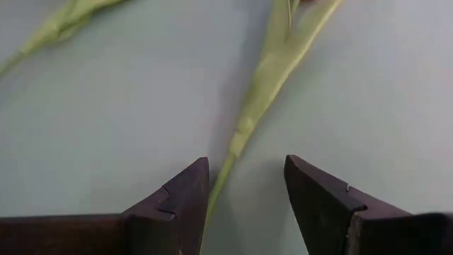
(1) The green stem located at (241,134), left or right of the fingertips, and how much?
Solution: 0.6 cm to the left
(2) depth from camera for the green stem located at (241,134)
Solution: 10.5 cm
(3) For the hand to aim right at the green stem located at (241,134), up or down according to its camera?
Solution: up
